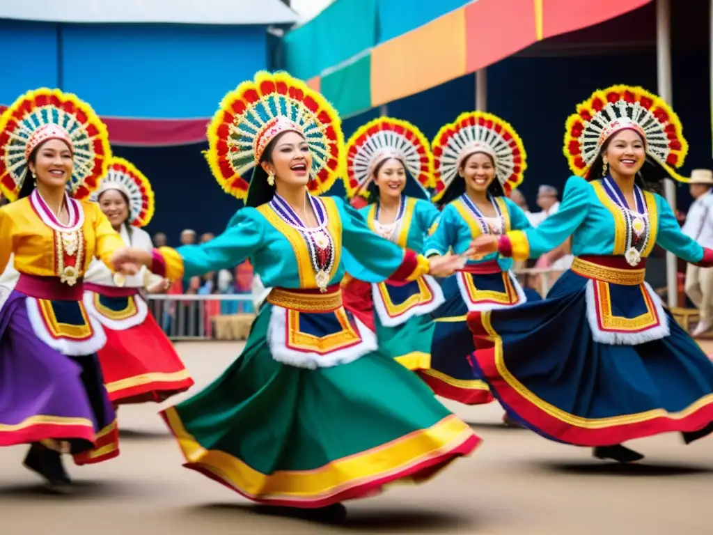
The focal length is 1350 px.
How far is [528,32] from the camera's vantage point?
13117mm

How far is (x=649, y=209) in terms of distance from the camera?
6531mm

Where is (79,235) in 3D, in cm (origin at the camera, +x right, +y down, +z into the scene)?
(-121, -14, 589)

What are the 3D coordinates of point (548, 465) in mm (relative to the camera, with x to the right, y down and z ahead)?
(910, 940, 6402)

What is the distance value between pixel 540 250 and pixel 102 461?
2294 millimetres

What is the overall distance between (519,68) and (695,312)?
5.67 metres

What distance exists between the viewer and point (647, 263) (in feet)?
45.6

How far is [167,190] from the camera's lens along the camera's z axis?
22.6 m

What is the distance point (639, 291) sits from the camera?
21.2 ft

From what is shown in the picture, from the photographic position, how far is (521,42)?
13281mm

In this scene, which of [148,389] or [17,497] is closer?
[17,497]

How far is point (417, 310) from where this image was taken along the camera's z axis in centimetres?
852

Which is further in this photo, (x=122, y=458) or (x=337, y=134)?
(x=122, y=458)

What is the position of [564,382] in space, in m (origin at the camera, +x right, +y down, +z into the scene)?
(0.97, 0.54, 6.29)

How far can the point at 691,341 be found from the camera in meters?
6.38

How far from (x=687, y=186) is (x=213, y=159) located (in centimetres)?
1100

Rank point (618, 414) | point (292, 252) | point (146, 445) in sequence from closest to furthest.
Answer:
1. point (292, 252)
2. point (618, 414)
3. point (146, 445)

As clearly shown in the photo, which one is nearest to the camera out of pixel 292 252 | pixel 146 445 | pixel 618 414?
pixel 292 252

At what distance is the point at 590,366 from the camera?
6301 mm

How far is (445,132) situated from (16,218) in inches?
144

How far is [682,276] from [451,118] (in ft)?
19.4

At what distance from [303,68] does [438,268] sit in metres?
16.3

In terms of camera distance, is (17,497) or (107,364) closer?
(17,497)
